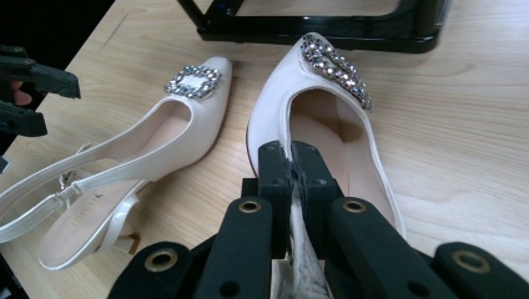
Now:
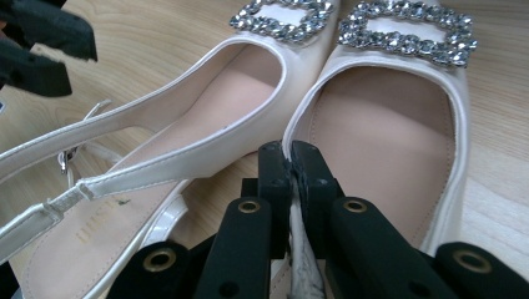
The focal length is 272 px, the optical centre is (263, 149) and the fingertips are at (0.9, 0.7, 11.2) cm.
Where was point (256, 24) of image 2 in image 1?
[178, 88]
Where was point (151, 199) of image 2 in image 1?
[117, 197]
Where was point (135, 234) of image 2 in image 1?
[106, 217]
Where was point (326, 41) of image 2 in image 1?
[223, 94]
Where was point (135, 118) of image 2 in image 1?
[107, 152]
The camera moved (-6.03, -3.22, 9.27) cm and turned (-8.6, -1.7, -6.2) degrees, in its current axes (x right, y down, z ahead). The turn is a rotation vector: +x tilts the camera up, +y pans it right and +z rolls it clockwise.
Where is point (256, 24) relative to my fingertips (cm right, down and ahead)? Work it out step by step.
Match in image 1: (178, 88)
Lens distortion: small
Corrected for the turn = (178, 88) rotated by (8.6, 1.7, 6.2) degrees = (192, 35)
Shift in x = 192 - 256 = -64 px
Pixels from centre = 192 - 263 = -71 px
Depth = (focal length * move right - pixels from centre * move ahead) / shift = (272 * (-6.03) - (-71) * 9.27) / (-64) = (-1640.16 - (-658.17)) / (-64) = -981.99 / (-64) = 15.3 cm
Right of the camera = (x - centre x) * depth / focal length = (256 - 263) * 15.3 / 272 = -0.4 cm
Down from the camera = (y - centre y) * depth / focal length = (24 - 149) * 15.3 / 272 = -7.0 cm
Offset = (right, down, depth) - fingertips = (-0.4, -7.0, 15.3) - (0.9, 0.7, 11.2) = (-1.3, -7.7, 4.1) cm
Would closing now pinch that exact spot? no
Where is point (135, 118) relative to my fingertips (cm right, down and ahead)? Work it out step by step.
Match in image 1: (107, 152)
Lens distortion: small
Corrected for the turn = (107, 152) rotated by (8.6, 1.7, 6.2) degrees = (118, 95)
Shift in y = 95 - 118 = -23 px
Pixels from centre = 95 - 149 = -54 px
Depth = (focal length * move down - pixels from centre * move ahead) / shift = (272 * (-3.22) - (-54) * 9.27) / (-23) = (-875.84 - (-500.58)) / (-23) = -375.26 / (-23) = 16.3 cm
Right of the camera = (x - centre x) * depth / focal length = (135 - 263) * 16.3 / 272 = -7.7 cm
Down from the camera = (y - centre y) * depth / focal length = (118 - 149) * 16.3 / 272 = -1.9 cm
Offset = (right, down, depth) - fingertips = (-7.7, -1.9, 16.3) - (0.9, 0.7, 11.2) = (-8.6, -2.6, 5.1) cm
Would closing now pinch that exact spot? no
